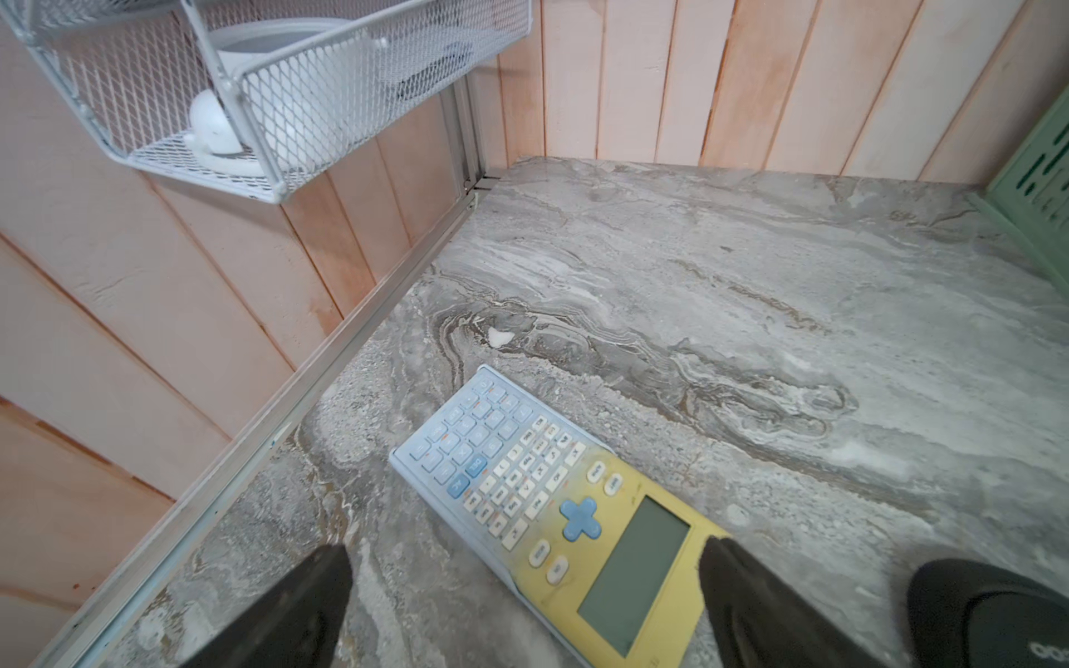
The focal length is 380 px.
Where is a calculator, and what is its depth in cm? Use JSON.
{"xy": [556, 510], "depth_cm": 18.1}
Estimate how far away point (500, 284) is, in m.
0.322
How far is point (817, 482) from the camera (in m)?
0.193
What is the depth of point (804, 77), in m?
0.350
